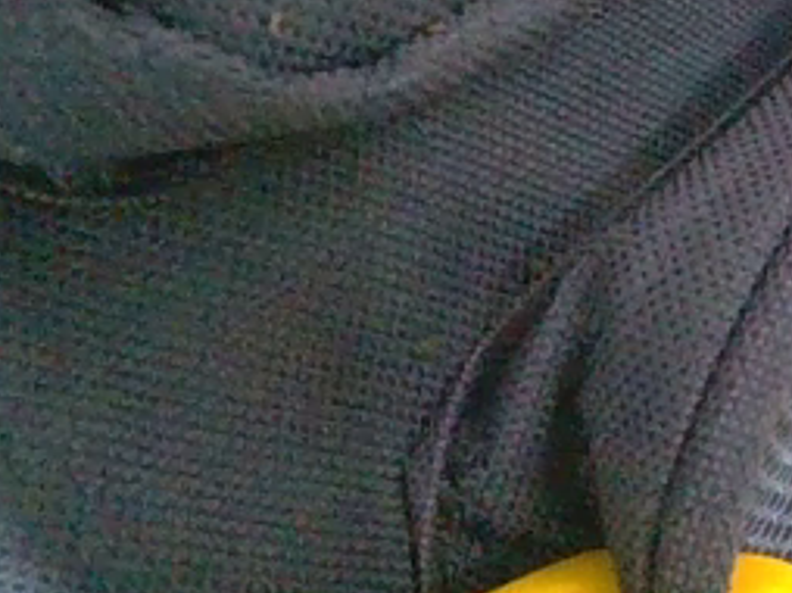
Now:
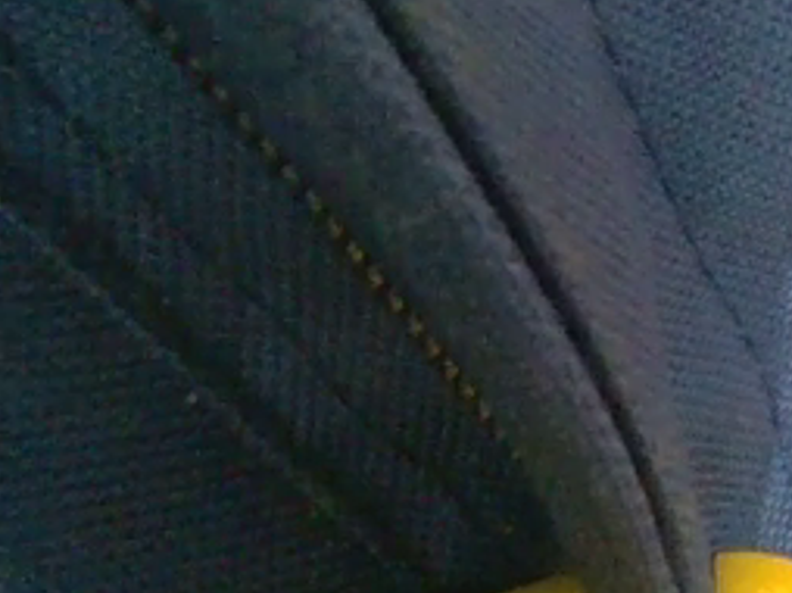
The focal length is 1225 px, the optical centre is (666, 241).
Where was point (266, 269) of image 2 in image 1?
moved
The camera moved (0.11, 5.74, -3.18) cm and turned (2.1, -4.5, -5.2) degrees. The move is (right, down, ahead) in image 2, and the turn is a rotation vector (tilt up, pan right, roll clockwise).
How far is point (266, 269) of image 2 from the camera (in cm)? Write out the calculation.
Match in image 1: it moved, so can't triangulate
Estimated depth ≈ 7.0 cm
